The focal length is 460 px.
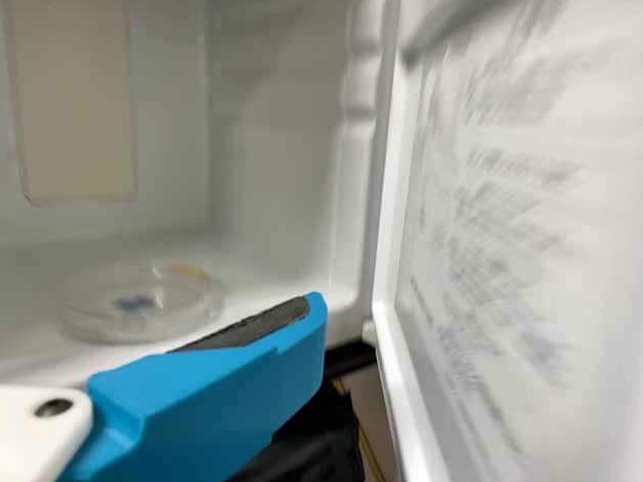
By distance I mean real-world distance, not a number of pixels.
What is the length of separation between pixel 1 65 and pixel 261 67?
0.220 meters

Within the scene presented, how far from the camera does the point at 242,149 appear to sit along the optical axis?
466mm

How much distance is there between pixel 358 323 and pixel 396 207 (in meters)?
0.108

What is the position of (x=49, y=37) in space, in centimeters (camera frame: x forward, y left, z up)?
(40.9, 24.0, 18.0)

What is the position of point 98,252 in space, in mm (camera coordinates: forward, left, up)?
(436, 210, -11)

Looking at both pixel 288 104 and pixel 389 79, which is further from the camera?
pixel 288 104

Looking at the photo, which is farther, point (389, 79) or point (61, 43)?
point (61, 43)

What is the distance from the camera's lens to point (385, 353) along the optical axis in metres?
0.274

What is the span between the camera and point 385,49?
0.311m

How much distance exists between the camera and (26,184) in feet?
1.409

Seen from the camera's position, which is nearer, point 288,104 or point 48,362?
point 48,362

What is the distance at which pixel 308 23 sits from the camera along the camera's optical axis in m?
0.370

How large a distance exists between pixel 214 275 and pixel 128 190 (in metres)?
0.157

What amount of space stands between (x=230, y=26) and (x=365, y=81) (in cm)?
19.9

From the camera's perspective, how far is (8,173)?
41.8 cm

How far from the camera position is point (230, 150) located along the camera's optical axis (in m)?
0.482

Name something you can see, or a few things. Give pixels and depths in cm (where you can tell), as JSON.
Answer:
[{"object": "incubator", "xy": [267, 189], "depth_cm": 44.1}, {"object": "clear round petri dish", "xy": [139, 303]}]

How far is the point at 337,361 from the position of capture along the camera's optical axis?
36.1 centimetres
